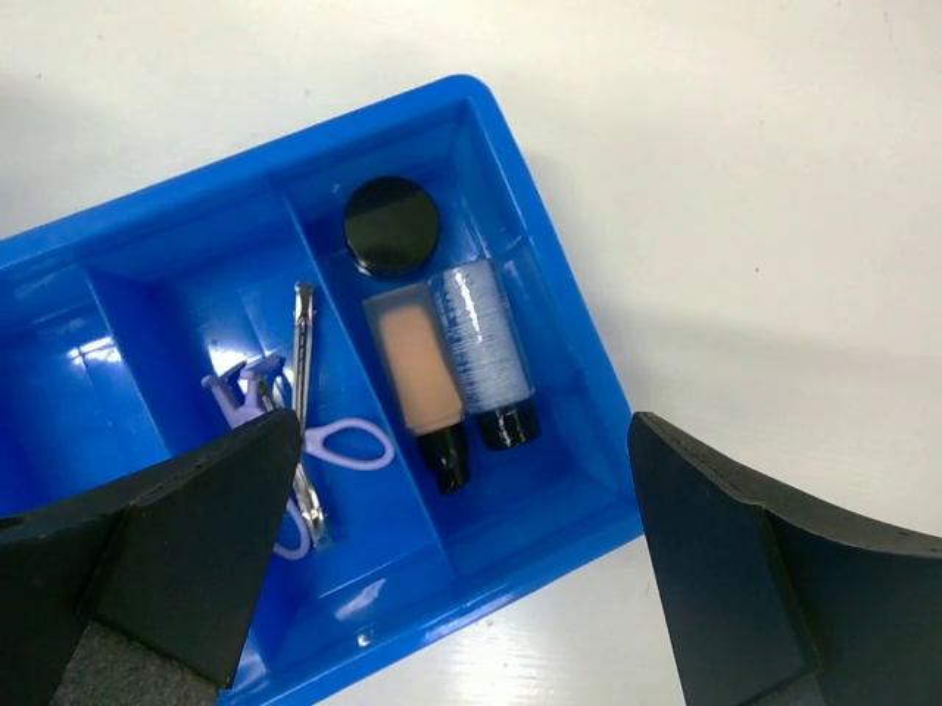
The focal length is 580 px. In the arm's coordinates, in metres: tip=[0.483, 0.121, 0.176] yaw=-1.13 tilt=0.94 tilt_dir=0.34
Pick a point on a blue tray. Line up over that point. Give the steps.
Blue tray: at (508, 522)
Spot straight below the gripper: (435, 405)
Gap right in the picture: about 0.038 m
Gap up in the picture: about -0.058 m
Picture right, in the arm's axes = (cos(yaw), sin(yaw)) = (cos(-1.13), sin(-1.13)) = (0.427, -0.904)
Picture up, in the arm's axes = (-sin(yaw), cos(yaw)) = (0.904, 0.427)
Move = gap right * picture right + gap up * picture up = 0.038 * (0.427, -0.904) + (-0.058) * (0.904, 0.427) = (-0.036, -0.059) m
New position = tip + move = (0.483, 0.121) + (-0.036, -0.059) = (0.447, 0.062) m
Length of the move = sqrt((-0.036)^2 + (-0.059)^2) = 0.069 m
Lined up before the move (within 0.02 m)? 0.069 >= 0.02, so no
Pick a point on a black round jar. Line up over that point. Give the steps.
Black round jar: at (392, 225)
Spot straight below the gripper: (435, 405)
Gap right in the picture: about -0.021 m
Gap up in the picture: about 0.083 m
Picture right, in the arm's axes = (cos(yaw), sin(yaw)) = (cos(-1.13), sin(-1.13)) = (0.427, -0.904)
Picture up, in the arm's axes = (-sin(yaw), cos(yaw)) = (0.904, 0.427)
Move = gap right * picture right + gap up * picture up = -0.021 * (0.427, -0.904) + 0.083 * (0.904, 0.427) = (0.066, 0.054) m
New position = tip + move = (0.483, 0.121) + (0.066, 0.054) = (0.549, 0.175) m
Length of the move = sqrt(0.066^2 + 0.054^2) = 0.085 m
Lined up before the move (within 0.02 m)? 0.085 >= 0.02, so no
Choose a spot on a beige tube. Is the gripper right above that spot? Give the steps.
Beige tube: at (414, 375)
Spot straight below the gripper: (435, 405)
Gap right in the picture: about -0.010 m
Gap up in the picture: about 0.015 m
Picture right, in the arm's axes = (cos(yaw), sin(yaw)) = (cos(-1.13), sin(-1.13)) = (0.427, -0.904)
Picture up, in the arm's axes = (-sin(yaw), cos(yaw)) = (0.904, 0.427)
Move = gap right * picture right + gap up * picture up = -0.010 * (0.427, -0.904) + 0.015 * (0.904, 0.427) = (0.009, 0.015) m
New position = tip + move = (0.483, 0.121) + (0.009, 0.015) = (0.492, 0.136) m
Length of the move = sqrt(0.009^2 + 0.015^2) = 0.017 m
Lined up (within 0.02 m)? 0.017 < 0.02, so yes
